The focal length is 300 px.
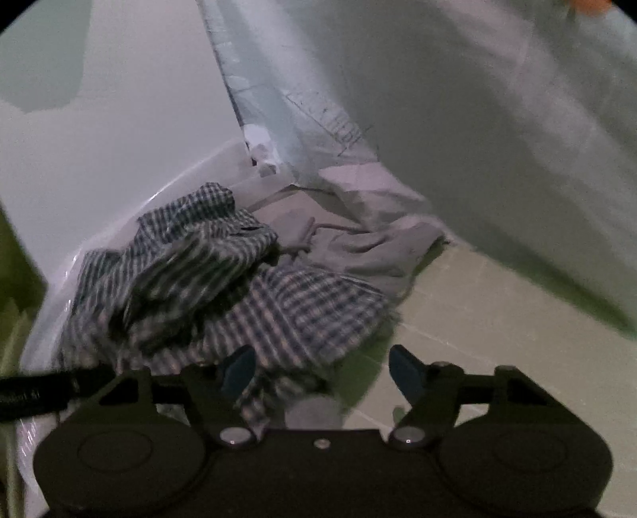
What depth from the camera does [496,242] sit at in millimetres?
288

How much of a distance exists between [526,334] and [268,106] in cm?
42.3

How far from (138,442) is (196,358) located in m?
0.13

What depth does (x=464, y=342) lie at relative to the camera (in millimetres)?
237

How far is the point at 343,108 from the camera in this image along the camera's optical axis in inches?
11.77

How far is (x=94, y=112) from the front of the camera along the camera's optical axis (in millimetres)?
245

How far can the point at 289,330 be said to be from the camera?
0.17 metres

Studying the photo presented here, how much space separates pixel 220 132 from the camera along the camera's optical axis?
1.322 feet

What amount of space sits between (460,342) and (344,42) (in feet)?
1.02

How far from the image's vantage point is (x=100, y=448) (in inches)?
1.58

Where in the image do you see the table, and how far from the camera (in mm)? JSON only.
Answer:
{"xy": [478, 319], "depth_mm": 251}

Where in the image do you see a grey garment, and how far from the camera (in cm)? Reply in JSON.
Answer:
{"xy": [382, 255], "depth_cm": 28.2}

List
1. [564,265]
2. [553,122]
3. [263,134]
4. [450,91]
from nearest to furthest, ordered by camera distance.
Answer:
[553,122] → [450,91] → [564,265] → [263,134]

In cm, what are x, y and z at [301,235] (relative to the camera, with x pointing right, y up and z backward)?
(-2.3, 4.3, -30.0)

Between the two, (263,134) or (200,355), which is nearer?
(200,355)

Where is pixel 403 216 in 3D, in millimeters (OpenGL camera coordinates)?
(91, 70, -326)

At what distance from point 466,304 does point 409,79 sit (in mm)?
222

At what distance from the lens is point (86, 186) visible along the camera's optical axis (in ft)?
0.89

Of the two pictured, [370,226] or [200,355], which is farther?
[370,226]
